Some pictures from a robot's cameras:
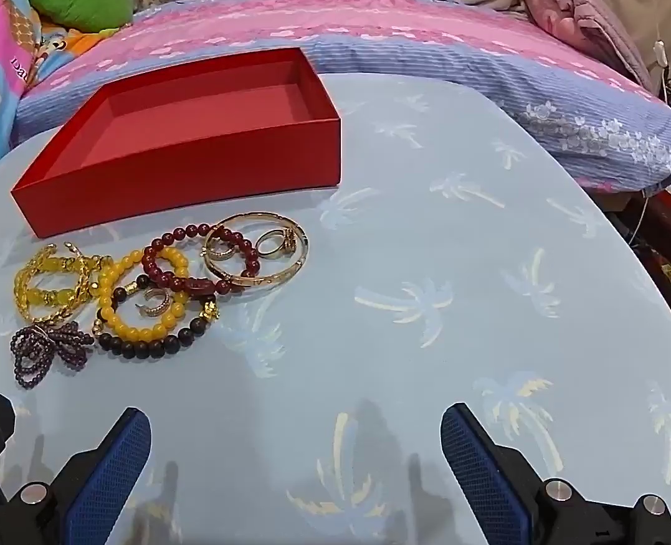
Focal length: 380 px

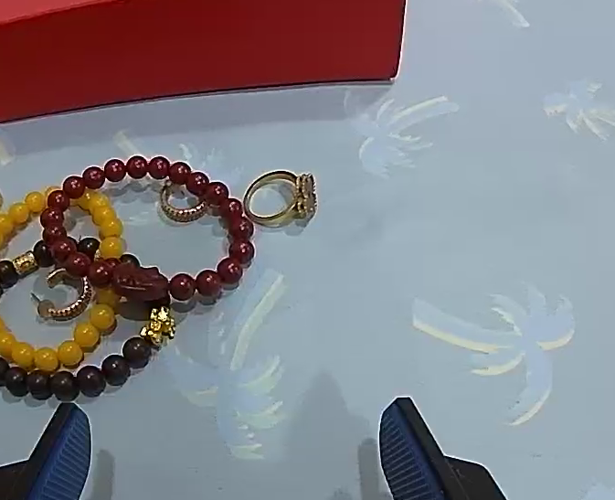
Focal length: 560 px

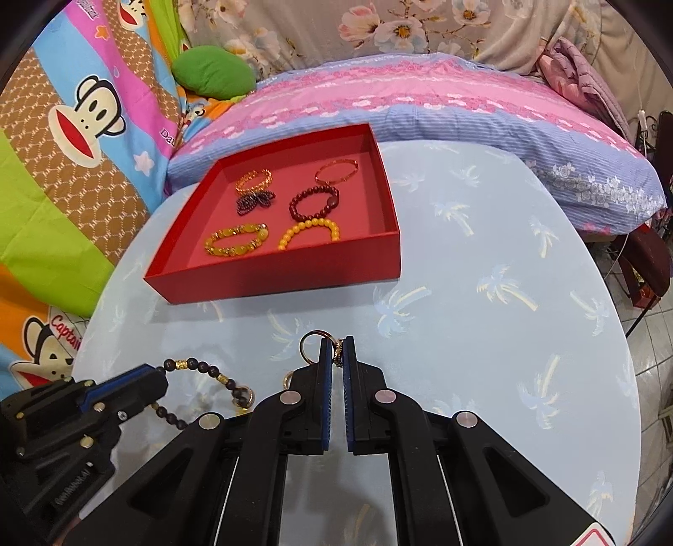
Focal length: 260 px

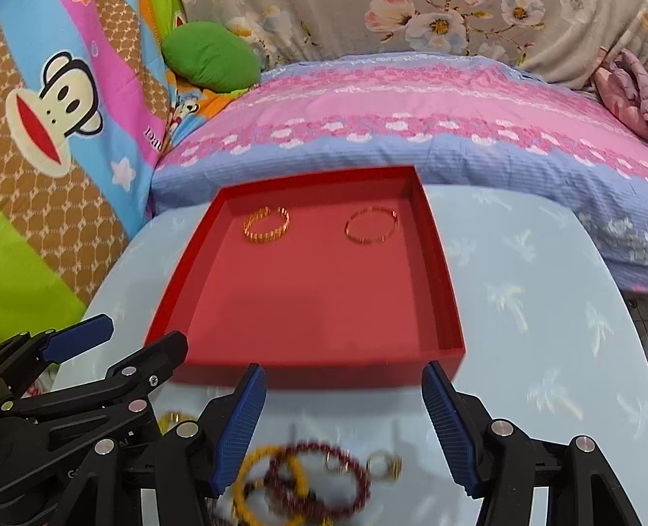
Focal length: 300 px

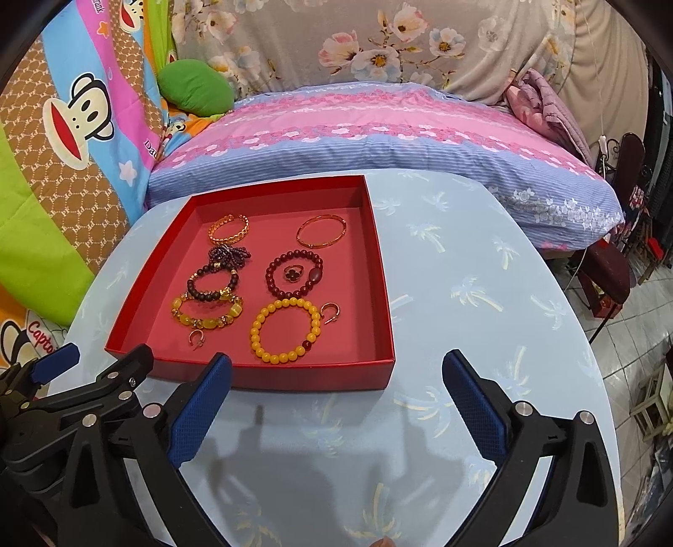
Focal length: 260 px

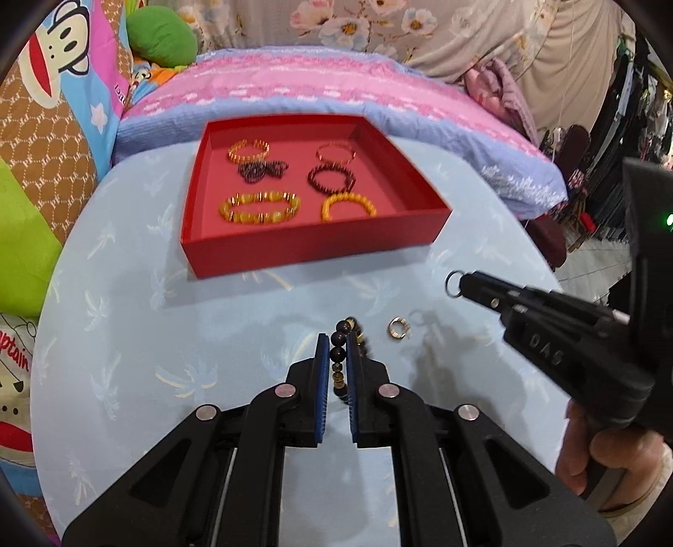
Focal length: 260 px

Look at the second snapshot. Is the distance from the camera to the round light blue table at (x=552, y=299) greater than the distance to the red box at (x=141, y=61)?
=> No
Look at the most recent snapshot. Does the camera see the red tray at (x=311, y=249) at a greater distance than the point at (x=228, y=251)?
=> Yes
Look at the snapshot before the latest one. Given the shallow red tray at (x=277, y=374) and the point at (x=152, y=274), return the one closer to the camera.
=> Of the shallow red tray at (x=277, y=374) and the point at (x=152, y=274), the camera is closer to the shallow red tray at (x=277, y=374).
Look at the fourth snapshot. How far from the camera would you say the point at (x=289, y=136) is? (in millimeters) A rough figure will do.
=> The depth of the point at (x=289, y=136) is 483mm.
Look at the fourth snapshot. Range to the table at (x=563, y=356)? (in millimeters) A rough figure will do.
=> The z-distance from the camera to the table at (x=563, y=356) is 185mm.
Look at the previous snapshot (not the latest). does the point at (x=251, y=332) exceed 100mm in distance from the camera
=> Yes
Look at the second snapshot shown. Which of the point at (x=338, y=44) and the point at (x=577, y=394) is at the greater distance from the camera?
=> Of the point at (x=338, y=44) and the point at (x=577, y=394), the more distant from the viewpoint is the point at (x=338, y=44).
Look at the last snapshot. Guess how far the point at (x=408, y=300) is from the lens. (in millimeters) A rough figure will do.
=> The point at (x=408, y=300) lies at roughly 224mm from the camera.
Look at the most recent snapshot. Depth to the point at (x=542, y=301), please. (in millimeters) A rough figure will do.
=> The distance from the camera to the point at (x=542, y=301) is 130mm.
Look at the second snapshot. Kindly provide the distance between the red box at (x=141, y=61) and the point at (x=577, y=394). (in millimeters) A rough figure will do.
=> The estimated distance from the point at (x=577, y=394) to the red box at (x=141, y=61) is 188mm.
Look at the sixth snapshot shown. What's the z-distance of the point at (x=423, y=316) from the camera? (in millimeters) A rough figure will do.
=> The z-distance from the camera to the point at (x=423, y=316) is 217mm.
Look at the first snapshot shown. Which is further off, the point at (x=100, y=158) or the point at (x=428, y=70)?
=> As for the point at (x=100, y=158) and the point at (x=428, y=70), the farther away is the point at (x=428, y=70).
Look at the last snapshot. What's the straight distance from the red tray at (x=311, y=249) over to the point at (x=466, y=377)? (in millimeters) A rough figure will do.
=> The distance separating the red tray at (x=311, y=249) and the point at (x=466, y=377) is roughly 172mm.
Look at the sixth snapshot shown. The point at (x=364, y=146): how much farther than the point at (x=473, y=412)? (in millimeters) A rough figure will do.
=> Seen from the camera, the point at (x=364, y=146) lies further off than the point at (x=473, y=412) by about 312mm.
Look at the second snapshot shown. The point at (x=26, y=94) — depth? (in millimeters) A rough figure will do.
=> The image puts the point at (x=26, y=94) at a depth of 203mm.
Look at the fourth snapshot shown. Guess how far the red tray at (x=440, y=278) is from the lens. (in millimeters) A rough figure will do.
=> The depth of the red tray at (x=440, y=278) is 227mm.
